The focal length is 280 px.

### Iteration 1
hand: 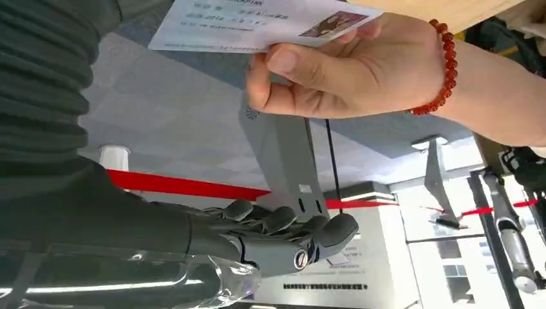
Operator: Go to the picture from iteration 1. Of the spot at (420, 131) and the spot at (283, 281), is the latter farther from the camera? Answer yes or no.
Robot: yes

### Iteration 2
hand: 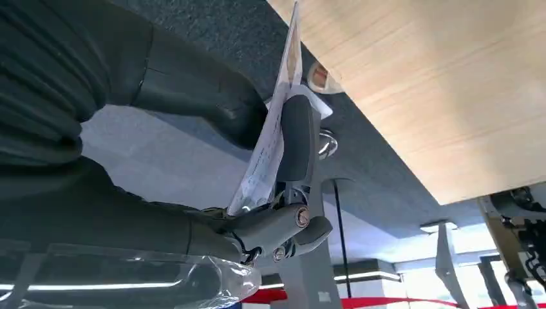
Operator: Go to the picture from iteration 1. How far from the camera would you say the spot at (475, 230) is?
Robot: Close to 459 centimetres.

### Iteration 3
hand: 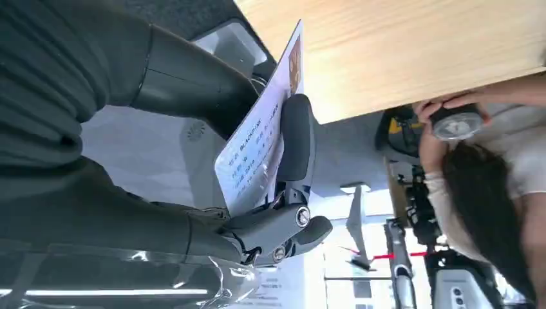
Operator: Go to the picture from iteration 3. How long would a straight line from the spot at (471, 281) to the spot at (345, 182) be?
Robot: Best guess: 205 centimetres.

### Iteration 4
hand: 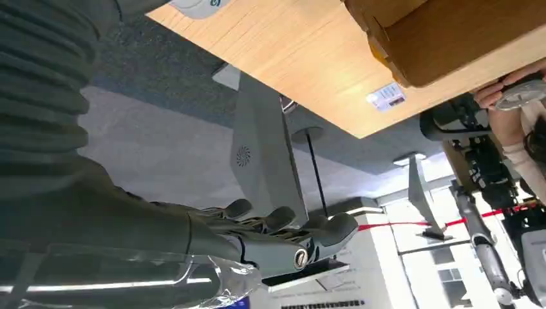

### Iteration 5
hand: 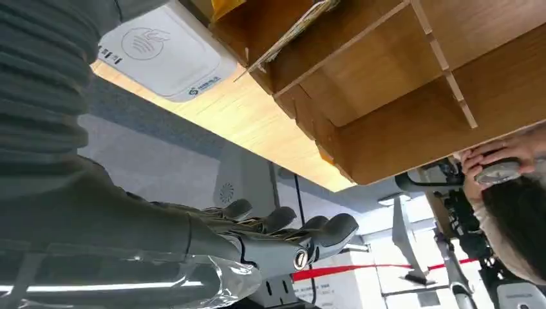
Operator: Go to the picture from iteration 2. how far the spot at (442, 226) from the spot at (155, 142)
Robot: Estimated: 303 centimetres.

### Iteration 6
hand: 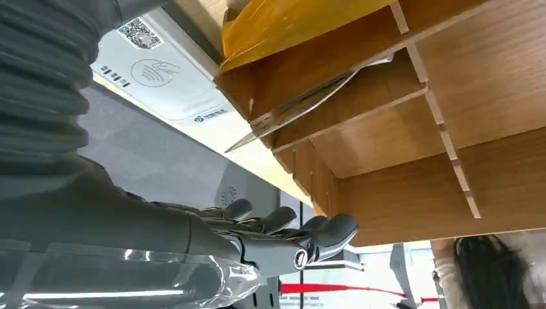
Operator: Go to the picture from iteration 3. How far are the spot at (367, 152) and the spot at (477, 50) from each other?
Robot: approx 228 centimetres
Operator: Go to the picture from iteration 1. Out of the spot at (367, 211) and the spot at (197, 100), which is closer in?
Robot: The spot at (197, 100) sits closer.
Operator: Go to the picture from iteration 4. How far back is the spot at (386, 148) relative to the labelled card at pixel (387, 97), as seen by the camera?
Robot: I'd say 249 centimetres.
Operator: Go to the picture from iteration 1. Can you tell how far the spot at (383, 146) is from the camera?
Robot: Maybe 325 centimetres.
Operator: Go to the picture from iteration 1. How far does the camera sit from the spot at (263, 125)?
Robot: 105 centimetres or so.
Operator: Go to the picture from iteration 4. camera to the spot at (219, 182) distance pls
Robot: 294 centimetres from the camera.
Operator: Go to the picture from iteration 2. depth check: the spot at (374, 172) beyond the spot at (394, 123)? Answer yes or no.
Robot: yes
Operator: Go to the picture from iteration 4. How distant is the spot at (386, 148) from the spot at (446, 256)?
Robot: approx 326 centimetres
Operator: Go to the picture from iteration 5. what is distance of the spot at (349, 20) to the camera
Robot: Depth: 17 centimetres.
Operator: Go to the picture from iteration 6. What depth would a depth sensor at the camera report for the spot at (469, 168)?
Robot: About 20 centimetres.
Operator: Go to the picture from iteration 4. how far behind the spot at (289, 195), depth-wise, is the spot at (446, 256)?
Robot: About 372 centimetres further away.
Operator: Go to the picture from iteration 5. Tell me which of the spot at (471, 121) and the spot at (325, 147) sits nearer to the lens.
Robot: I'd say the spot at (471, 121).
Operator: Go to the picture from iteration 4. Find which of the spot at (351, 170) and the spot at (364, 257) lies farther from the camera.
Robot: I'd go with the spot at (364, 257).
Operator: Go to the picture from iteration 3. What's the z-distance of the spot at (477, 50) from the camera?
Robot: Approximately 42 centimetres.
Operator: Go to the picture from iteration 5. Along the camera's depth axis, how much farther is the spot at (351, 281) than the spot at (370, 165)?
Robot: My estimate is 453 centimetres.
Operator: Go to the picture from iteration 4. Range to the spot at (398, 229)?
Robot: Somewhere near 544 centimetres.
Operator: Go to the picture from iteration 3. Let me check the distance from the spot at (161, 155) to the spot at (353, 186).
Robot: They're about 233 centimetres apart.
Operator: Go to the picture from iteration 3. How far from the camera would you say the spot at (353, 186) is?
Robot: Around 357 centimetres.
